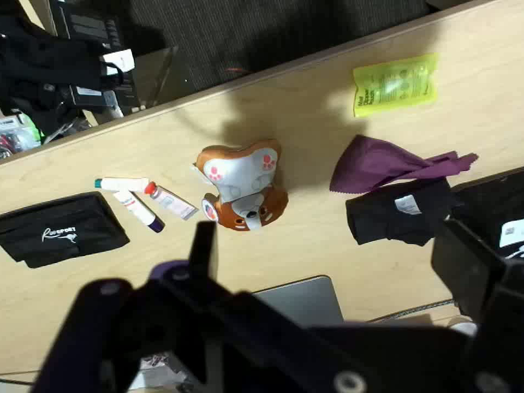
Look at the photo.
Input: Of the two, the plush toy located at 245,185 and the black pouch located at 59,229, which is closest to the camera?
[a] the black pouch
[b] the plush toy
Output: b
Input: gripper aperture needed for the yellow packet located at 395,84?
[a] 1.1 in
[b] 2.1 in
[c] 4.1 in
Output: b
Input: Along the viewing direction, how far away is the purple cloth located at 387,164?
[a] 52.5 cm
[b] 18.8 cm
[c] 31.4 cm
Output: a
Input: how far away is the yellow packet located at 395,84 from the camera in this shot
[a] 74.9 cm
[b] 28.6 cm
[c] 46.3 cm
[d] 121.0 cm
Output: c
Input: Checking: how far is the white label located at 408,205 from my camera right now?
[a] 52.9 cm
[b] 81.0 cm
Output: a
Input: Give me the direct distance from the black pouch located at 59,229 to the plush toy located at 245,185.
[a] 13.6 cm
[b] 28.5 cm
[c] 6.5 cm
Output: b
